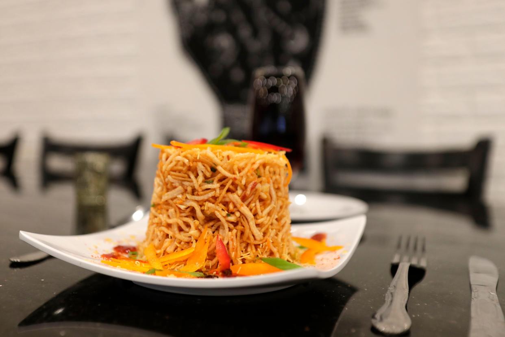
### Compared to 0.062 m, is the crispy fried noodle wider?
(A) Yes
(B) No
A

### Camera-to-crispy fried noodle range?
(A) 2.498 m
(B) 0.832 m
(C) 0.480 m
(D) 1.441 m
C

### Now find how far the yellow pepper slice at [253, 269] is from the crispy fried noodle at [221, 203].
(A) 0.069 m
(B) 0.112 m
A

